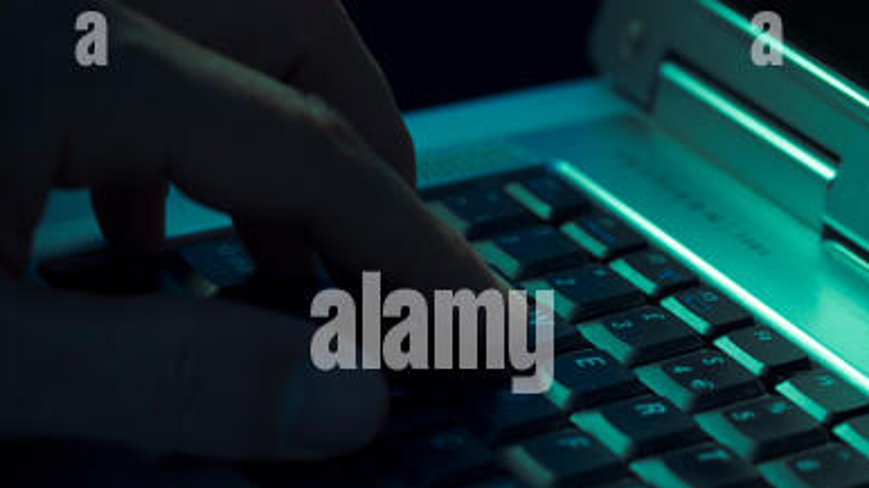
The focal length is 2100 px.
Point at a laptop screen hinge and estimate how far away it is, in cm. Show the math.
Pixel: (744, 140)
Edges: (658, 79), (825, 199)
Apparent size = √((825 - 658)² + (199 - 79)²) = 206 px
Real size ≈ 3.7 cm
Depth = focal length · real size / apparent size = 2100 · 3.7 / 206 = 37.7 cm
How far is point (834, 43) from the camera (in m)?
0.359
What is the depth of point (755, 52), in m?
0.371
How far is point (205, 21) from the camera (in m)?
0.354
